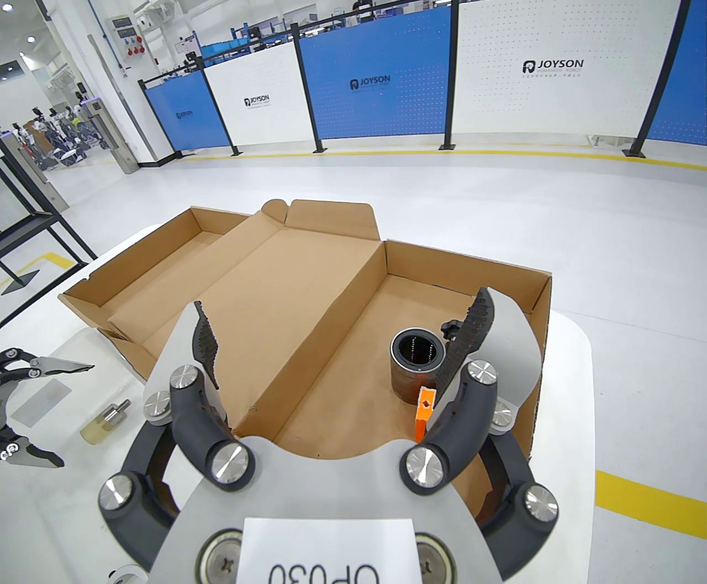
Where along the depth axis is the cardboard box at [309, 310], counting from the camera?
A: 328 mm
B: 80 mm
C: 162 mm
A
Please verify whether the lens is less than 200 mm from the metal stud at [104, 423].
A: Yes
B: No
B
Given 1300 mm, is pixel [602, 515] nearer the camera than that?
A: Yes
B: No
A
